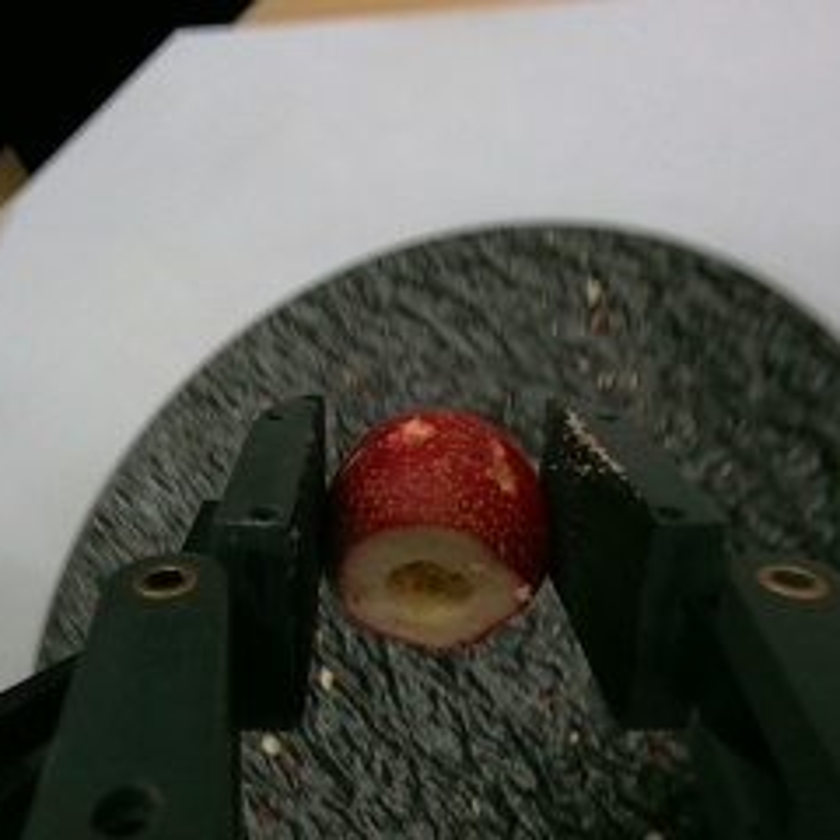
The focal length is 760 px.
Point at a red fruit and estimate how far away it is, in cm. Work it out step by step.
Position in the image: (435, 491)
Endpoints: (439, 411), (439, 645)
Size in the image = 645 - 411 = 234 px
Actual size: about 2.9 cm
Depth = focal length * actual size / size in the image = 760 * 2.9 / 234 = 9.4 cm
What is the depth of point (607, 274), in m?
0.20
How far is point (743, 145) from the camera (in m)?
0.23
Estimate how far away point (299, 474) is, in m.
0.08
